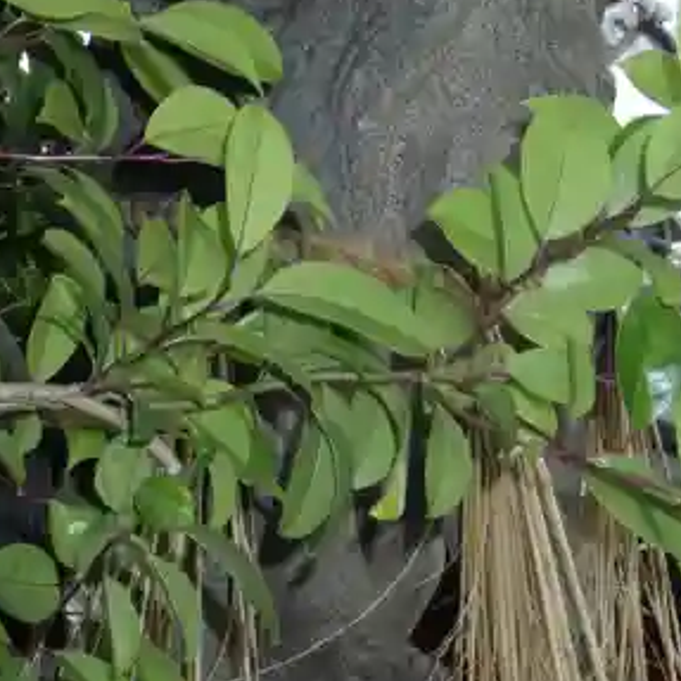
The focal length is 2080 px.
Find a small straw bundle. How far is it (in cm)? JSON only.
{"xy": [532, 672], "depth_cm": 127.3}
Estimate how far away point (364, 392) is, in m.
1.20
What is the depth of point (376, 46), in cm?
146.7
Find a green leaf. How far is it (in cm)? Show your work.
Location: (347, 304)
Endpoints: (274, 276), (433, 338)
Size in the image = √((433 - 274)² + (338 - 276)²) = 171 px
Real size ≈ 9.0 cm
Distance = focal length · real size / size in the image = 2080 · 9.0 / 171 = 109.5 cm
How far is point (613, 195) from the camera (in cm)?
112.3
